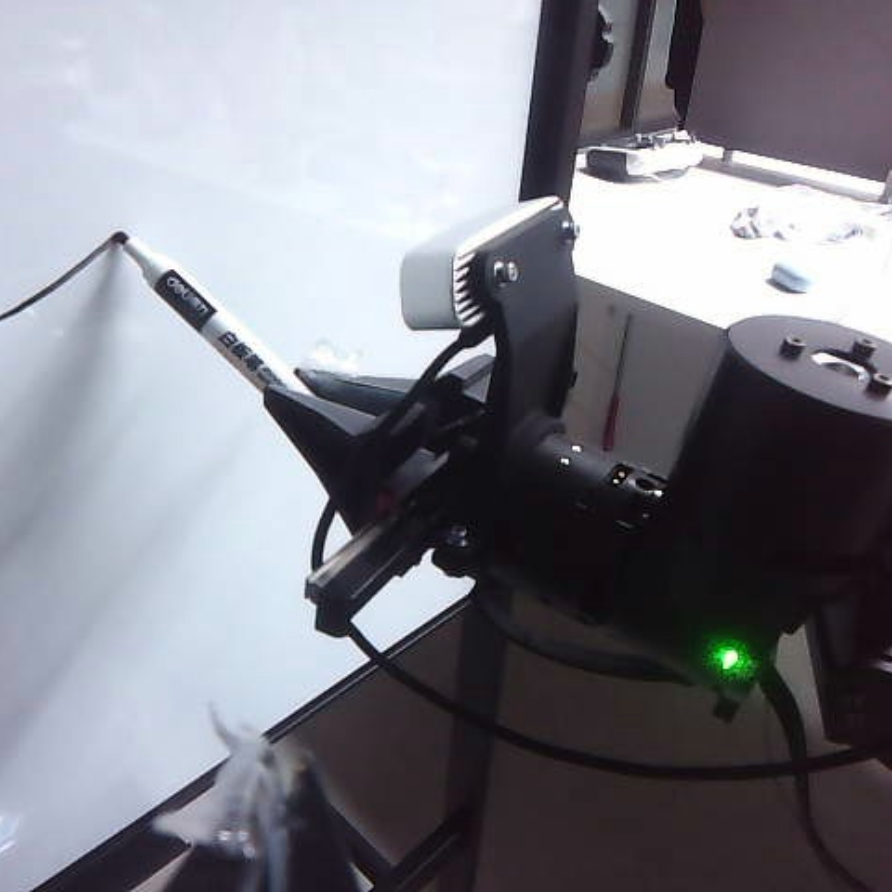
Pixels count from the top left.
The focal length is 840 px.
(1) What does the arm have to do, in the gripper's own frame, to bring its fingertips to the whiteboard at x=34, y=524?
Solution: 14.6 cm to the left; 14.3 cm down; 26.2 cm forward
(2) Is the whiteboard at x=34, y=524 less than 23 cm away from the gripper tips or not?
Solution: no
